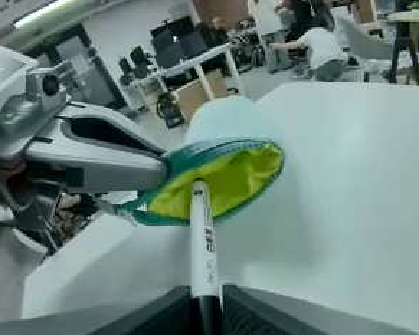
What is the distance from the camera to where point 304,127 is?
285 millimetres

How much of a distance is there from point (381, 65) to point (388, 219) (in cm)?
151.4

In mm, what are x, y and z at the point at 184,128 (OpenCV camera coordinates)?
(-329, -527, 2916)

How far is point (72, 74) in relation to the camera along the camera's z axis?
4512 mm

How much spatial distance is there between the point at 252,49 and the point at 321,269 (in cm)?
502.9

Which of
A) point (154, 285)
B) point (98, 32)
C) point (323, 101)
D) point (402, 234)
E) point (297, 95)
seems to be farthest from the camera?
point (98, 32)

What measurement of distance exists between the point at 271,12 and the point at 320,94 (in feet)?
11.412

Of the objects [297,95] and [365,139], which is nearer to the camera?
[365,139]

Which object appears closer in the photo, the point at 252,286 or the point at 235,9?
the point at 252,286

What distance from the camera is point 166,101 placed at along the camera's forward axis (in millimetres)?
3043

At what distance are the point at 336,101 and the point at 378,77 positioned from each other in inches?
101.38

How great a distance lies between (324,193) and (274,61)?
387.4 cm

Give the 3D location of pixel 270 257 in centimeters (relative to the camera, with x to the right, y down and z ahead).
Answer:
(4.6, 6.8, 15.4)

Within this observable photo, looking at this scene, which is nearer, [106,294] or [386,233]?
[386,233]

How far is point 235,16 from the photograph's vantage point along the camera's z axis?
473.6 cm

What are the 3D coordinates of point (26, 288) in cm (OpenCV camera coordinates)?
(-26.3, 17.0, 22.9)

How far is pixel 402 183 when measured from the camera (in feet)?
0.499

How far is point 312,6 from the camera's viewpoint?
8.575ft

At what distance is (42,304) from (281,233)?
28.5 cm

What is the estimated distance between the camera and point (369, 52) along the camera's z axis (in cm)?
107.5

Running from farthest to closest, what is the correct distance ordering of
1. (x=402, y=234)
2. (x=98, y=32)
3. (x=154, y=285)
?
(x=98, y=32), (x=154, y=285), (x=402, y=234)

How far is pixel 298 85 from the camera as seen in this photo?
1.367 feet

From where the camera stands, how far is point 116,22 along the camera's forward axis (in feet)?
15.059
